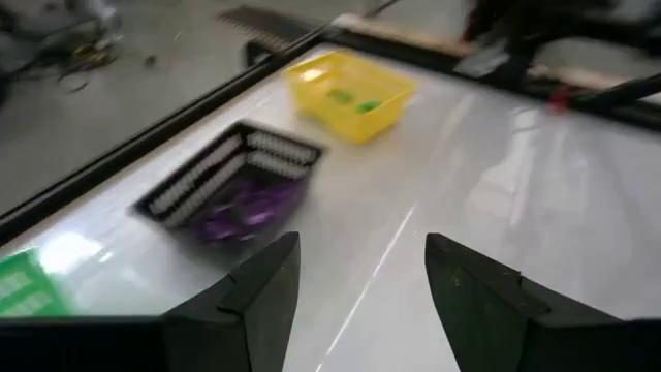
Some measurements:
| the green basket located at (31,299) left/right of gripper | left |
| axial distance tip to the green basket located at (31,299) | 11.0cm |
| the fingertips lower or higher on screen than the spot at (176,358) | higher |
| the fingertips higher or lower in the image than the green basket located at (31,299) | higher |
